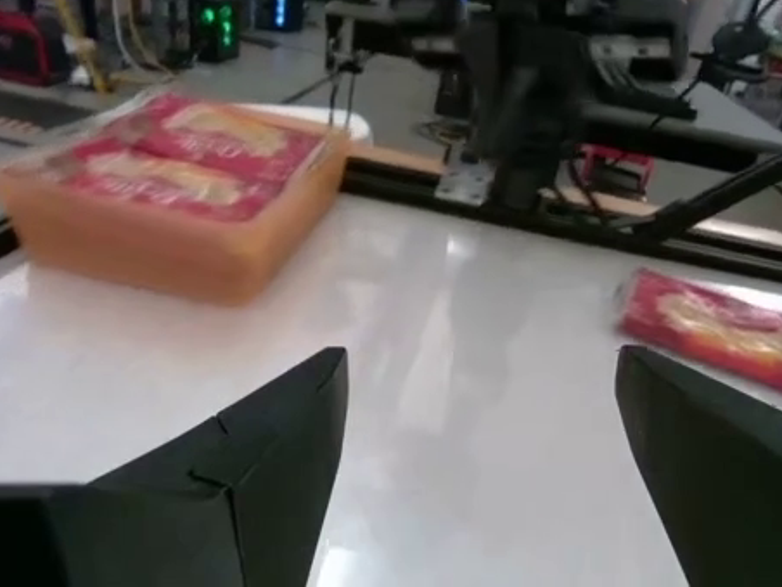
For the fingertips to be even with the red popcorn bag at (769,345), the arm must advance 11 inches.
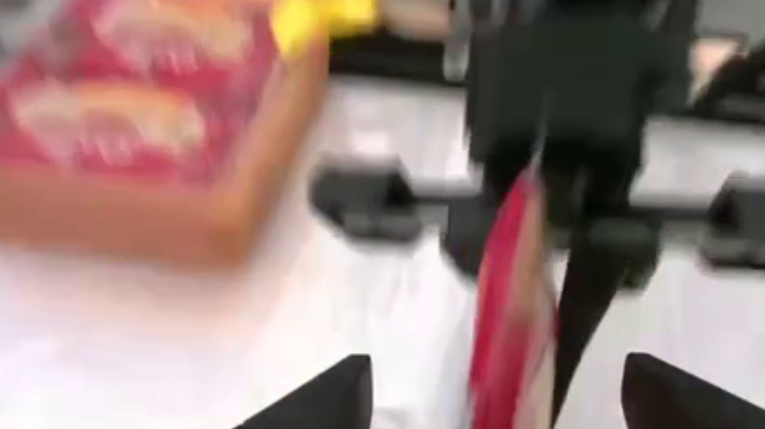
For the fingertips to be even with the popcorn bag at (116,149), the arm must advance 9 inches.
